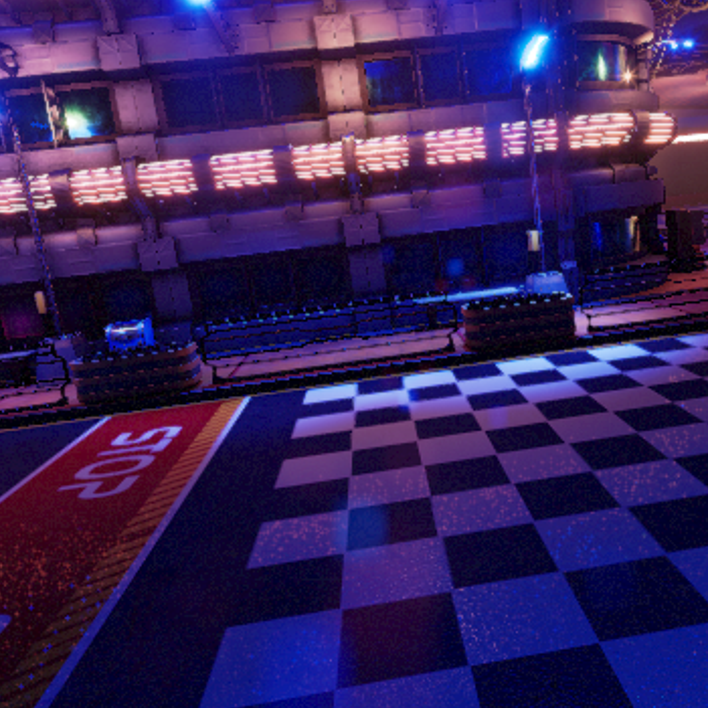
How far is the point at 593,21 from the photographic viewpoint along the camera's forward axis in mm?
15194

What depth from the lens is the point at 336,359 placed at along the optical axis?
46.2 feet

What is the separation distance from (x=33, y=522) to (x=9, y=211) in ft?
33.0

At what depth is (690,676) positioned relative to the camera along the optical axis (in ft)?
12.9

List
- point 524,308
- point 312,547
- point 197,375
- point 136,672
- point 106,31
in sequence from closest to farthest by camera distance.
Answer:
point 136,672 < point 312,547 < point 524,308 < point 197,375 < point 106,31

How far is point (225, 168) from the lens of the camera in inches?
602

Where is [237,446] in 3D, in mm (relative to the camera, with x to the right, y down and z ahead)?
(-1650, 1330, 9944)

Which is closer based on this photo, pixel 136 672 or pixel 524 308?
pixel 136 672

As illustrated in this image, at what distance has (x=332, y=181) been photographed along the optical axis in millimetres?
15899

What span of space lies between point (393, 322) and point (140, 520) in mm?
9991

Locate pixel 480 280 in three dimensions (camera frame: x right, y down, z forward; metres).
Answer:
(3.46, -2.02, 17.04)

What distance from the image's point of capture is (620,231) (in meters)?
17.3

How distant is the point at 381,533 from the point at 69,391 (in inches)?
412

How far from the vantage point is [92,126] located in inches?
658

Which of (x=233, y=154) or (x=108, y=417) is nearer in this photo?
(x=108, y=417)

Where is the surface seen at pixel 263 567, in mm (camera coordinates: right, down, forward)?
(-792, 1965, 6278)

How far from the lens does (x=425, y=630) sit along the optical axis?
16.1 ft

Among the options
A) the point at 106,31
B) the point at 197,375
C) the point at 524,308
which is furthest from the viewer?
the point at 106,31

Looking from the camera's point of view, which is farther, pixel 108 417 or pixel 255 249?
pixel 255 249

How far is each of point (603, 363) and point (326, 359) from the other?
5874mm

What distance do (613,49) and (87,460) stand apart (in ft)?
52.4

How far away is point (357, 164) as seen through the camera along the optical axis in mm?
15135

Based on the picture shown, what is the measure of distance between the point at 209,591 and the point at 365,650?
1807 millimetres
